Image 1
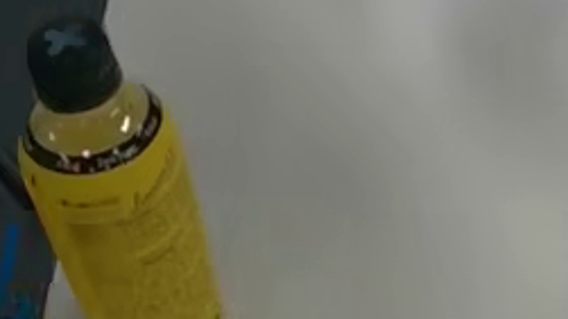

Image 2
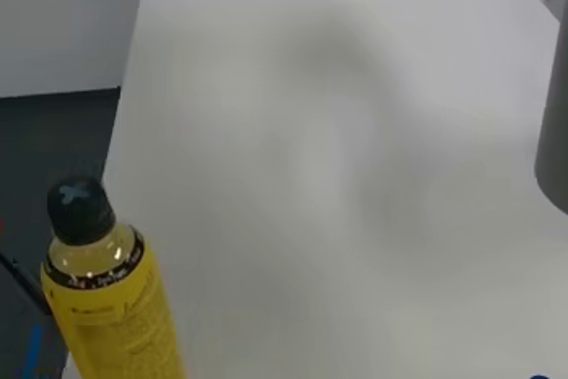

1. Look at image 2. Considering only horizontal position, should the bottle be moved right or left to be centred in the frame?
right
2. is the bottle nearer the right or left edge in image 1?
left
